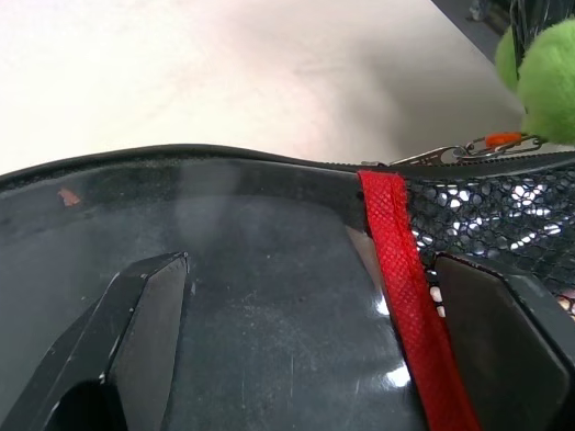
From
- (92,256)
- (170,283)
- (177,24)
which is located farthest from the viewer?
(177,24)

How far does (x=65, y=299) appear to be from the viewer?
0.348 feet

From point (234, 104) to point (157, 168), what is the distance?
70 millimetres

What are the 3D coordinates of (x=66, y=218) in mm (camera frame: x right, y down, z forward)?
(-62, 1, 119)

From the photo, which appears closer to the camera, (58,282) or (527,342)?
(527,342)

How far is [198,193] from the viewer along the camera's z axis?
12.3cm

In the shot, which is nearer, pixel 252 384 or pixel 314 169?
pixel 252 384

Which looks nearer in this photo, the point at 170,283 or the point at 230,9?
the point at 170,283

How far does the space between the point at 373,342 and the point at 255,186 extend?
0.171 feet

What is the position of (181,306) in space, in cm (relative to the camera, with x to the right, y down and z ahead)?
(-2.6, 2.3, 10.6)

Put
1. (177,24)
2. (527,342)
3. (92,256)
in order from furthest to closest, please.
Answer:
1. (177,24)
2. (92,256)
3. (527,342)

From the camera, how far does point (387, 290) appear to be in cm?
10.5

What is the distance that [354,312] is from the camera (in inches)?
4.08

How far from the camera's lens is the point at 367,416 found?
0.09 m

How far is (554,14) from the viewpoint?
0.12 metres

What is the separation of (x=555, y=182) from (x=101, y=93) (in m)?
0.17

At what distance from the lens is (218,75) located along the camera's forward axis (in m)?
0.20

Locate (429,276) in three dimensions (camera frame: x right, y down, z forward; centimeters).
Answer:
(3.4, 1.5, 10.5)

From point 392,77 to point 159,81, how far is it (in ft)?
0.34

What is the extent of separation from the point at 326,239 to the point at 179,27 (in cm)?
17.0

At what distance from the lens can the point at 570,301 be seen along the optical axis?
104 millimetres

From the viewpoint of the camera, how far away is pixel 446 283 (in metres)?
0.10

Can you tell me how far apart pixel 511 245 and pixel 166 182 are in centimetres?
9.4
